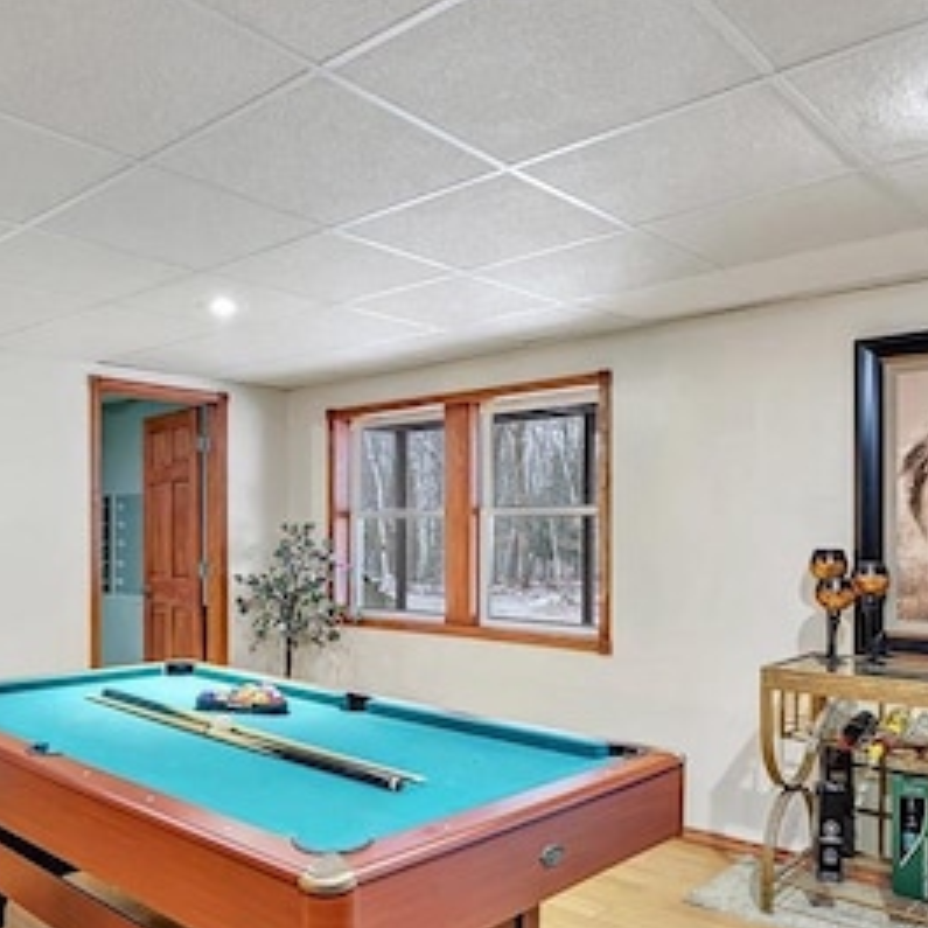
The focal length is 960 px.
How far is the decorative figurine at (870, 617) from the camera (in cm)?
359.6
